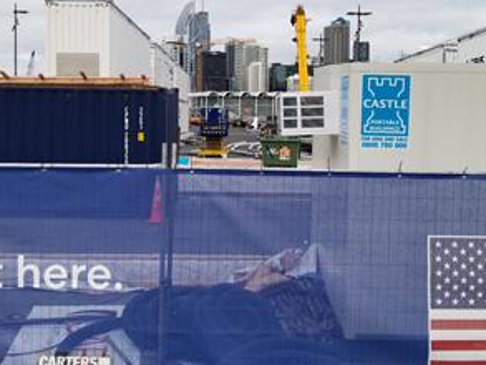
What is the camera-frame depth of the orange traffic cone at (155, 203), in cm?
432.8
